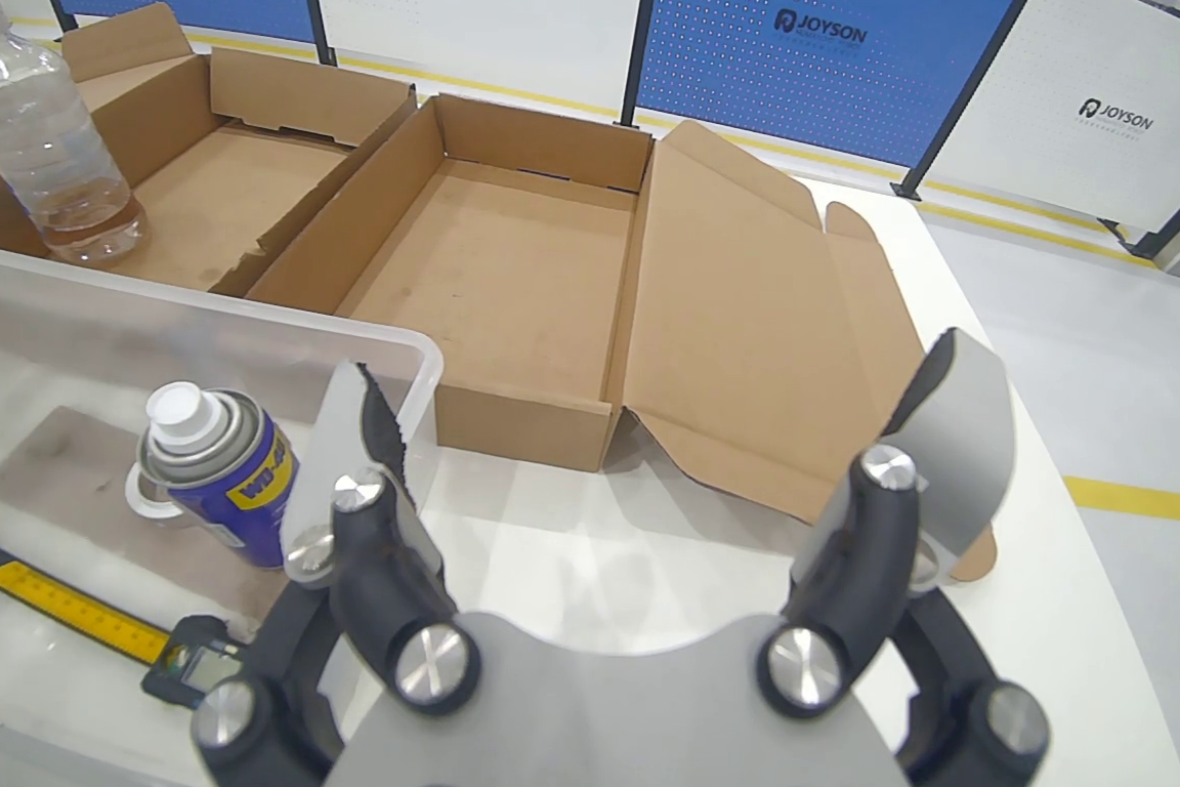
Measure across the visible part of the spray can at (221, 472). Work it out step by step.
Real span ≈ 4.6 cm
Edge pixels: (191, 513), (266, 413)
Span in the image = √((266 − 191)² + (513 − 413)²) = 125 px
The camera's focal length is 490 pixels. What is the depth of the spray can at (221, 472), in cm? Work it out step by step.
Depth = focal length × real span ÷ span in the image = 490 × 4.6 ÷ 125 = 18.0 cm
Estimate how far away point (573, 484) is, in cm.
29.1
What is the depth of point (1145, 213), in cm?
234.6
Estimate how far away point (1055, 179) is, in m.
2.313
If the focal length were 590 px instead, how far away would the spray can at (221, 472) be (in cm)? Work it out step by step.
Depth = focal length × real span ÷ span in the image = 590 × 4.6 ÷ 125 = 21.7 cm
